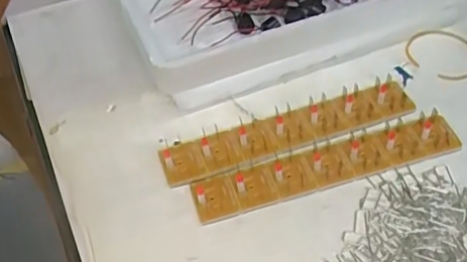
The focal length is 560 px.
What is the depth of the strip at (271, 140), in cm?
36.0
